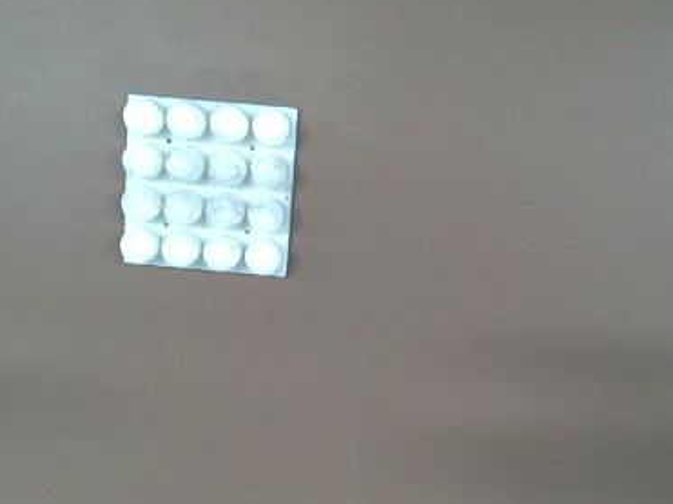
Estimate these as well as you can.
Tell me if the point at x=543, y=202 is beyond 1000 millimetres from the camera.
nope
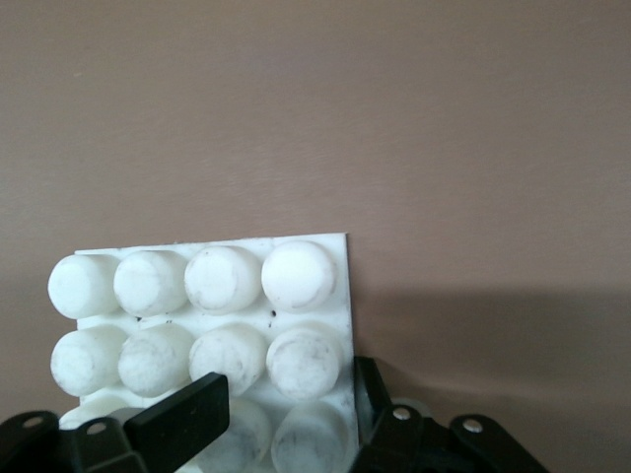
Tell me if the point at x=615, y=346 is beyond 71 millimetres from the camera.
yep
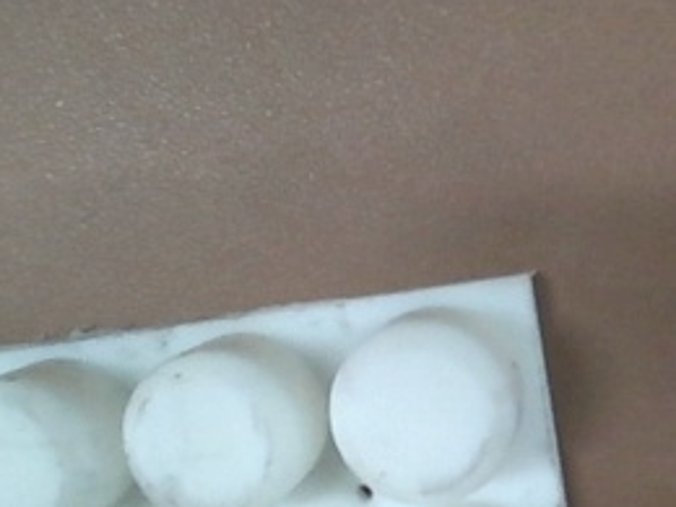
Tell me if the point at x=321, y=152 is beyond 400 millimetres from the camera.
nope
